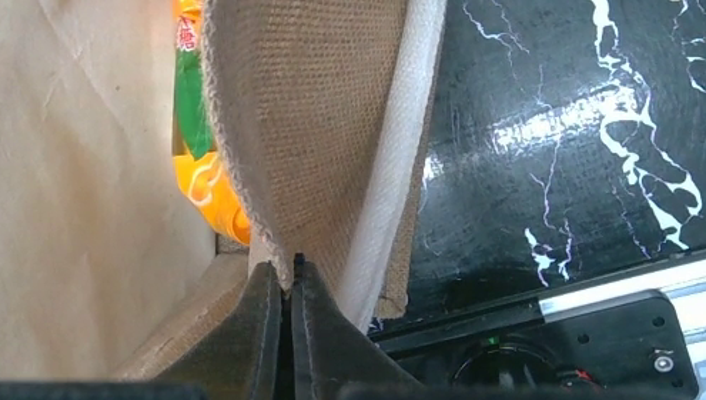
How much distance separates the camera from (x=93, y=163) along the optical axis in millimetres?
270

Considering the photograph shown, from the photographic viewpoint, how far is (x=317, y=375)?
8.1 centimetres

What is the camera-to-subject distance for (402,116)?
180mm

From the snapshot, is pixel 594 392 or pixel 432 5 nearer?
pixel 594 392

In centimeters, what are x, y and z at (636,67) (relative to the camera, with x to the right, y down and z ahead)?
(14.4, -6.7, 32.8)

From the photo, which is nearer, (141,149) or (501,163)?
(141,149)

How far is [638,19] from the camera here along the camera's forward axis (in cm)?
32.1

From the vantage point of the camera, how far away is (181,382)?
0.249ft

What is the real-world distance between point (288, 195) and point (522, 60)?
0.736 feet

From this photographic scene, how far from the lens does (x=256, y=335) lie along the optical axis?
0.10 metres

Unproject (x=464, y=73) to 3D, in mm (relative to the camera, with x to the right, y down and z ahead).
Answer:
(59, -68, 341)

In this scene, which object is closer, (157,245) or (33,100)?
(33,100)

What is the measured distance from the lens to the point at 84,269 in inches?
10.24

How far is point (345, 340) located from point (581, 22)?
0.921ft

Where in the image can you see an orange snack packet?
(193,3)

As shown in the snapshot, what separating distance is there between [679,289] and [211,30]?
33.1 centimetres

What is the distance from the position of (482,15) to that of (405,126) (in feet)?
0.58

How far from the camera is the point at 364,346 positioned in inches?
3.68
